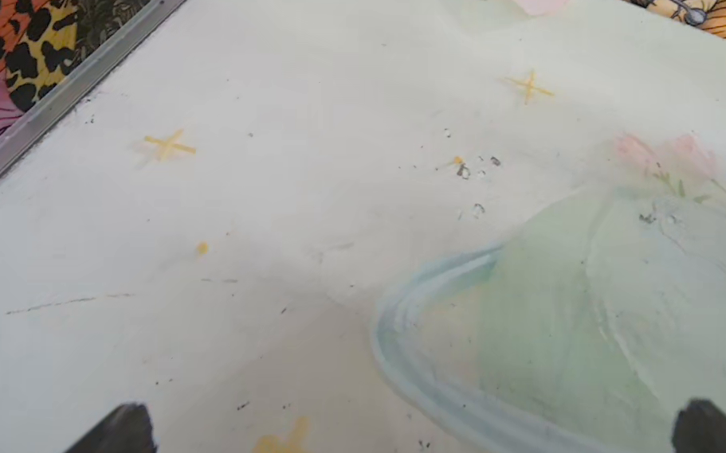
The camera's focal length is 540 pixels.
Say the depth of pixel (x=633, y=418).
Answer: The image puts pixel (x=633, y=418) at a depth of 21.6 cm.
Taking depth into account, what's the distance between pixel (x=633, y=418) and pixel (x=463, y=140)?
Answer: Pixel (x=633, y=418) and pixel (x=463, y=140) sit about 13.9 cm from each other.
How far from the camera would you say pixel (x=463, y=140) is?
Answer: Along the camera's viewing axis, pixel (x=463, y=140) is 27.6 cm out.
